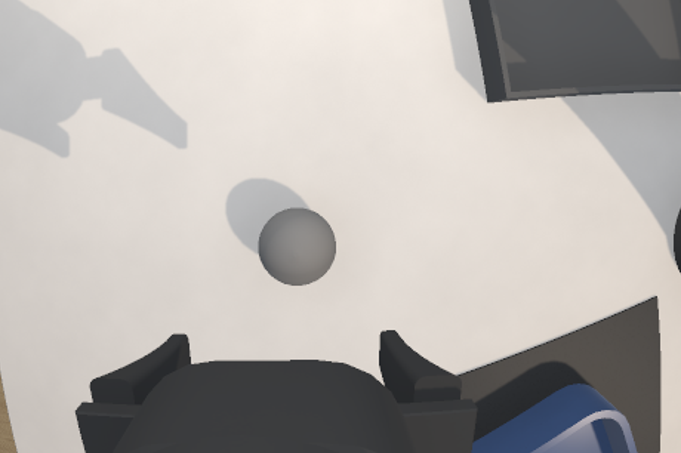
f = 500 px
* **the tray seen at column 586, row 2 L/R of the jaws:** right
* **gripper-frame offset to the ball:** 0 centimeters right, then 2 centimeters up, then 10 centimeters forward
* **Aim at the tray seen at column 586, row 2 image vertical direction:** up
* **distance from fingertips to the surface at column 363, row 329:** 15 centimeters
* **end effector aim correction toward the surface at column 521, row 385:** 16 centimeters right, then 9 centimeters down
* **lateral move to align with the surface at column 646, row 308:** 27 centimeters right
